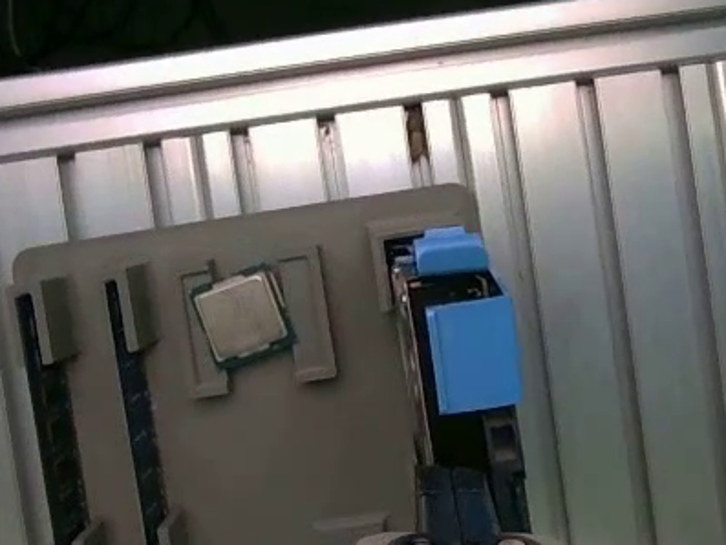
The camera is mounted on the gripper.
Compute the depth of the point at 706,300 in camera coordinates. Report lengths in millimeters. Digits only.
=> 327
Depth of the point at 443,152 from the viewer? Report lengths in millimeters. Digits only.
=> 326
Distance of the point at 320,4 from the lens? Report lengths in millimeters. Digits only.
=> 1140
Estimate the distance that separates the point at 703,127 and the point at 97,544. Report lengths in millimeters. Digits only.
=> 328
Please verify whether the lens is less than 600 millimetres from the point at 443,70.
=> yes
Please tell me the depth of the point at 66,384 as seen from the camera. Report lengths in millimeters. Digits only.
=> 331
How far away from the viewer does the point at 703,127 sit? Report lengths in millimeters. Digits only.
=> 320
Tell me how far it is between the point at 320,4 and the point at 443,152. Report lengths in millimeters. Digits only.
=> 903
